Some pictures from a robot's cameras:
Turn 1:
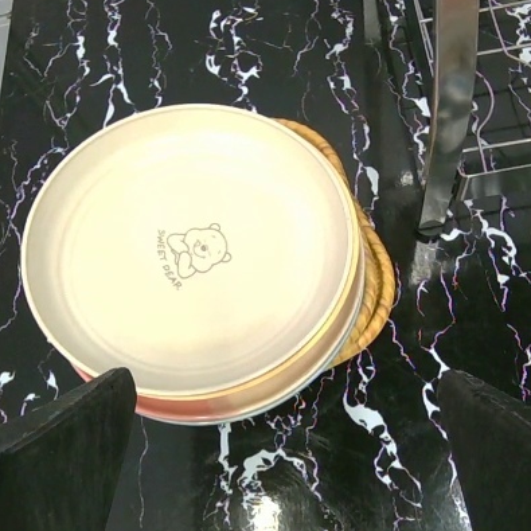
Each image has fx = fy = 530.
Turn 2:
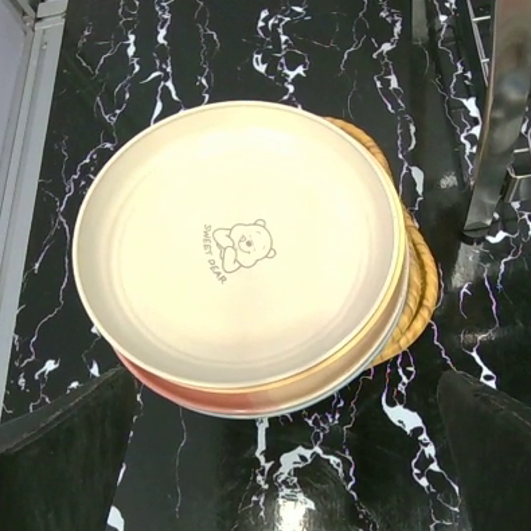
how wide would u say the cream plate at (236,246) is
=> roughly 0.194 meters
